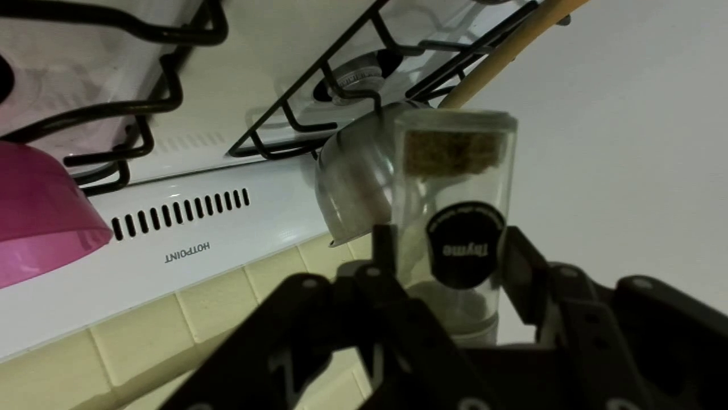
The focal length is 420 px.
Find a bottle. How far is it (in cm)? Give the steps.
Location: (453, 143)
Edges: (395, 224), (504, 230)
Apparent size = √((504 - 395)² + (230 - 224)²) = 109 px
Real size ≈ 3.7 cm
Depth = focal length × real size / apparent size = 420 × 3.7 / 109 = 14.3 cm
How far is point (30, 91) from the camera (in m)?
0.22
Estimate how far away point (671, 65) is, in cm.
41.2
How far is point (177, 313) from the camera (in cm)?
44.4
